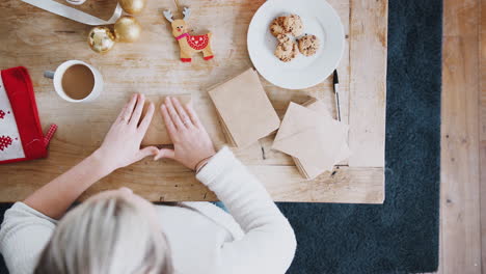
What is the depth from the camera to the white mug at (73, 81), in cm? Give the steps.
Edge pixels: (44, 76), (102, 76)
Actual size across the line of sight ≈ 13.2 cm
Size in pixels = 102 − 44 = 58 px
Focal length ≈ 340 px
Depth = focal length × actual size / size in pixels = 340 × 13.2 / 58 = 77.4 cm
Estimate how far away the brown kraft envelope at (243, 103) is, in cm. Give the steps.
Edge pixels: (228, 79), (258, 140)
Actual size across the line of sight ≈ 16.0 cm
Size in pixels = √((258 − 228)² + (140 − 79)²) = 68 px
Depth = focal length × actual size / size in pixels = 340 × 16.0 / 68 = 80.0 cm
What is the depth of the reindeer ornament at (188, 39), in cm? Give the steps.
Edge pixels: (185, 6), (205, 60)
Actual size across the line of sight ≈ 13.5 cm
Size in pixels = √((205 − 185)² + (60 − 6)²) = 58 px
Depth = focal length × actual size / size in pixels = 340 × 13.5 / 58 = 79.1 cm
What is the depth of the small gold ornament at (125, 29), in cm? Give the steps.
Edge pixels: (113, 29), (141, 29)
Actual size across the line of sight ≈ 6.4 cm
Size in pixels = 141 − 113 = 28 px
Depth = focal length × actual size / size in pixels = 340 × 6.4 / 28 = 77.7 cm
